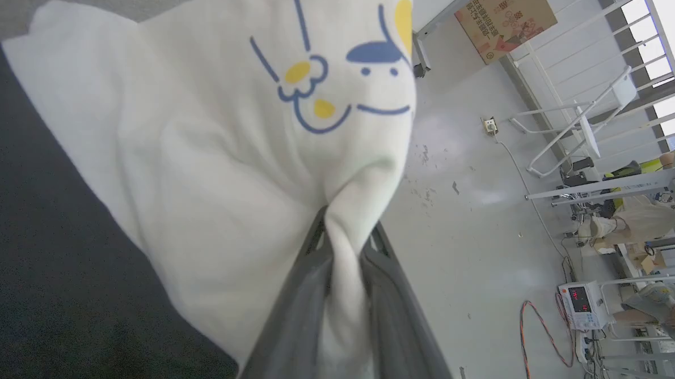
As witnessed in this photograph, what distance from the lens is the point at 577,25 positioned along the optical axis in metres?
2.15

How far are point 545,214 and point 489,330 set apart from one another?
1.16 metres

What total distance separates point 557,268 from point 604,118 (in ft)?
5.26

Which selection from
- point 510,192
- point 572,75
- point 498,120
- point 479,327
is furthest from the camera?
point 572,75

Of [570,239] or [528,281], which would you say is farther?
[570,239]

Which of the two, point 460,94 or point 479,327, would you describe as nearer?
point 479,327

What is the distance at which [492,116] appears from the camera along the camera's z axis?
5.602 feet

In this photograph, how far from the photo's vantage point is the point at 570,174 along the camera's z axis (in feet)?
7.57

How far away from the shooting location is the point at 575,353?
1.38m

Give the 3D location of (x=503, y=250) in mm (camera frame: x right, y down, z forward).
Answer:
(731, 269, 1217)

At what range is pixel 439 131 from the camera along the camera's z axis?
1195 mm

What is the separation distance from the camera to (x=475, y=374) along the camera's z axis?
33.52 inches

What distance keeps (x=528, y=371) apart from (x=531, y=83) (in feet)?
8.02

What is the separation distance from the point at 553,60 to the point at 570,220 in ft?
4.56

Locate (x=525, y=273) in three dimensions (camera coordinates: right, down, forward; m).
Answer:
(0.874, 0.390, 1.282)

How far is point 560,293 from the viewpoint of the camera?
4.892 feet

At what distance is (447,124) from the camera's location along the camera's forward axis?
4.167 ft
